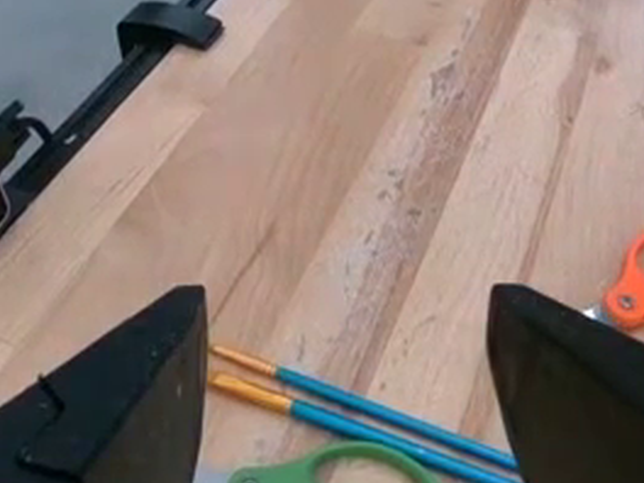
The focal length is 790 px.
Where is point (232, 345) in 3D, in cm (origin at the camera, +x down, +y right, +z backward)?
(4.3, -3.8, -33.4)

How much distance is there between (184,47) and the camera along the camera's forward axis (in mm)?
461

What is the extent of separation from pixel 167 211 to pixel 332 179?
84 millimetres

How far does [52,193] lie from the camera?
1.250 feet

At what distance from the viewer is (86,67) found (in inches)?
68.05

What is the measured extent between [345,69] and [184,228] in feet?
0.482

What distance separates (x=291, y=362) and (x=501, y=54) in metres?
0.245

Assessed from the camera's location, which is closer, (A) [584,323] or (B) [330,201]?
(A) [584,323]

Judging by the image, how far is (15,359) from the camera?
32.3 cm

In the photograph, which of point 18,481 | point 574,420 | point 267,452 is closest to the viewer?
point 18,481

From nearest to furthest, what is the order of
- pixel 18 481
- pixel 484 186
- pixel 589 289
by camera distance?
pixel 18 481, pixel 589 289, pixel 484 186

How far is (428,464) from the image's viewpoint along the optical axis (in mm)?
305

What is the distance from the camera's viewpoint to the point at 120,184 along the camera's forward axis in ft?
1.275

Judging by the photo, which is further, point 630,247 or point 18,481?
point 630,247

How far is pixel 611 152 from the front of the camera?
0.421 m

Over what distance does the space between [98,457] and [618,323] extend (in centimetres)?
32.4

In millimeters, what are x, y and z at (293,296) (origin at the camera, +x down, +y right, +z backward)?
(24, -13, -351)

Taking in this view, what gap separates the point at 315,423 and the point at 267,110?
0.609 ft

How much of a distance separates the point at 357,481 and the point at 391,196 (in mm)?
145

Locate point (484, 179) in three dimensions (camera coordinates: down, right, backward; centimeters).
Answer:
(-3.2, 8.1, -40.3)

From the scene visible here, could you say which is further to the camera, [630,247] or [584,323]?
[630,247]

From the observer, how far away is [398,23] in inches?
19.16

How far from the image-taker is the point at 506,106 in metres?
0.440
